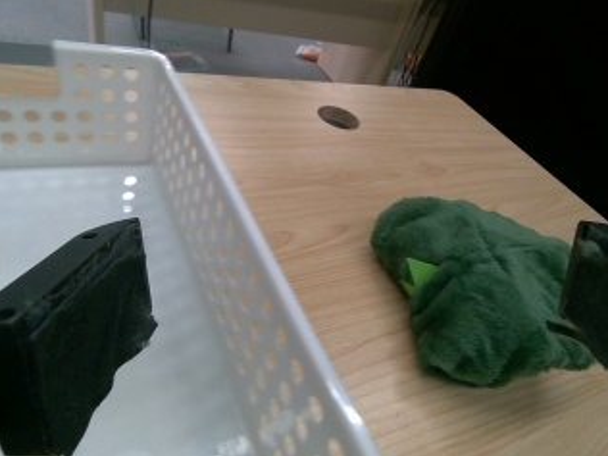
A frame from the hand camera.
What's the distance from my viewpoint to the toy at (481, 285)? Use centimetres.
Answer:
The depth is 24.3 cm.
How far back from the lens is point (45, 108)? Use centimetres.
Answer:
26.7 cm, roughly.
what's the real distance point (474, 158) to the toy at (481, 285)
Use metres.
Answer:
Looks like 0.287 m.
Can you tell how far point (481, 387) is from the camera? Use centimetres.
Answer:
Roughly 25.4 cm.
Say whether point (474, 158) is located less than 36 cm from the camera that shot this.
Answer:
No.
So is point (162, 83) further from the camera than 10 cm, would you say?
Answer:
Yes.
